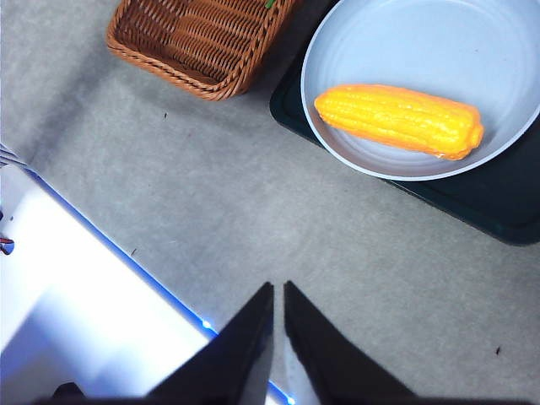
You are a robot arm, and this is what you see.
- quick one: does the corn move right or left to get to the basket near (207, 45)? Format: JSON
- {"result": "left"}
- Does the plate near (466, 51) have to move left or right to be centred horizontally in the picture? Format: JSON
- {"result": "left"}
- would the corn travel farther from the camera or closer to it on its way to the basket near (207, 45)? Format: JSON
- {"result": "farther"}
